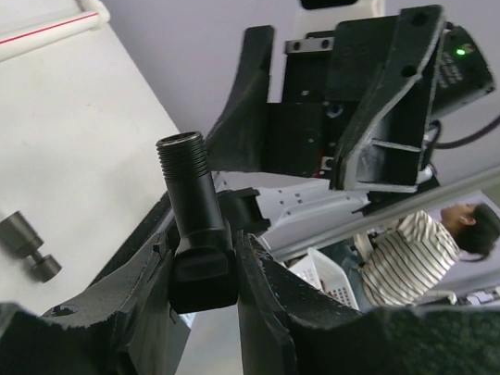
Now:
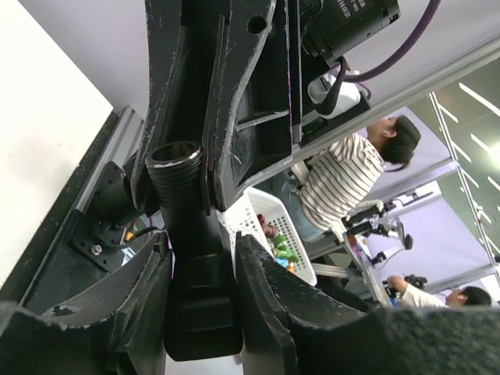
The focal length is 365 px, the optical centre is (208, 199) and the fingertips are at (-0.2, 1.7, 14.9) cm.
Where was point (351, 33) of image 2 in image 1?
[447, 101]
